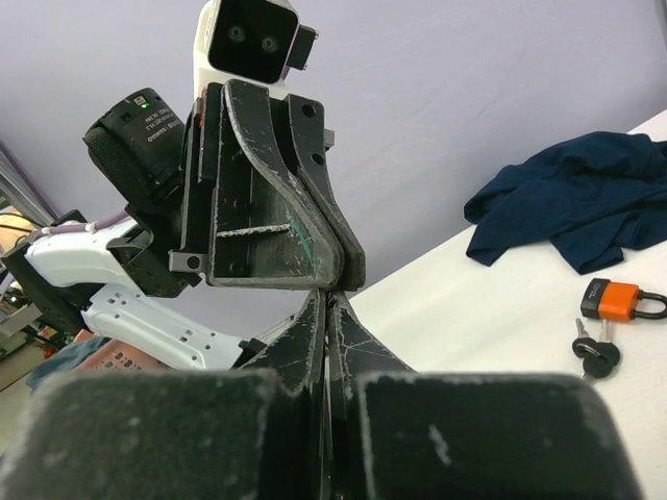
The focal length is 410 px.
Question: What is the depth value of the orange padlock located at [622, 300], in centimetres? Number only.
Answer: 39.8

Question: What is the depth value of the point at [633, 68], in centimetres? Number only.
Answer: 65.9

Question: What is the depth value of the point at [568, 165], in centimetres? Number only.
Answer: 57.8

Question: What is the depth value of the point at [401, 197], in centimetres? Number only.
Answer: 72.5

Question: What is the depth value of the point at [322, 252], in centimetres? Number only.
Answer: 13.7

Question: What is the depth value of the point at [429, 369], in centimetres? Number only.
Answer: 49.7

